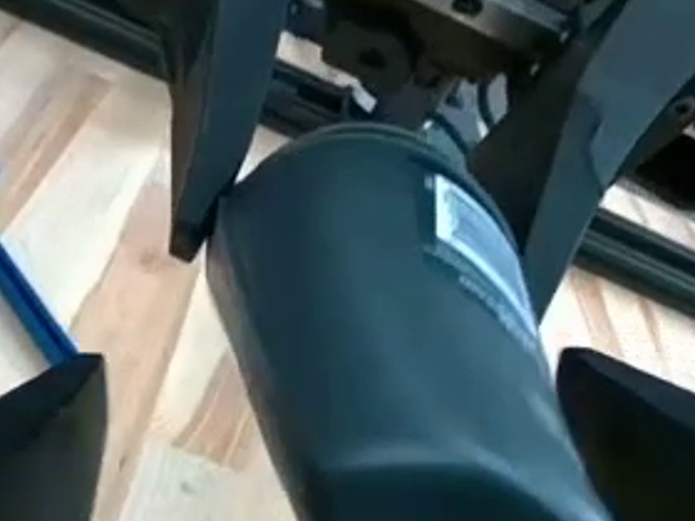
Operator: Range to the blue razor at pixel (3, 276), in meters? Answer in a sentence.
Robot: It's roughly 0.312 meters from the lens.
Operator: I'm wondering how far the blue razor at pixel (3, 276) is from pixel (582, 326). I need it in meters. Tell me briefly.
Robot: 0.348 meters
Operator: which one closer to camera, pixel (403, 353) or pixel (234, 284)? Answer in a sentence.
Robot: Pretty sure it's pixel (403, 353).
